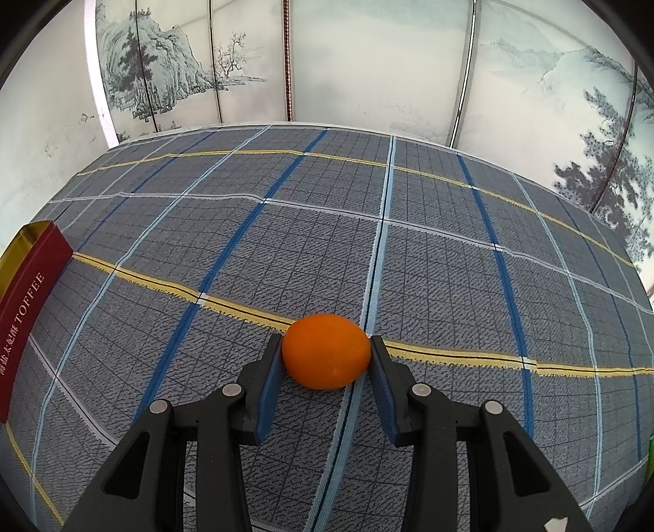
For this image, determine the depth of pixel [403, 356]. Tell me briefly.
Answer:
About 12.3 cm from the camera.
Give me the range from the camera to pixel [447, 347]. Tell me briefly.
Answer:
Its depth is about 12.5 cm.
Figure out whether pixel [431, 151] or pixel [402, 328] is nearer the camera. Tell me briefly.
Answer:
Pixel [402, 328] sits closer.
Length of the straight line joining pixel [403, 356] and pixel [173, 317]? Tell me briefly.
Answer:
Around 13.7 cm, point to point.
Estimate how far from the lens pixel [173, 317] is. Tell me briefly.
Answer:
It's 13.5 cm away.
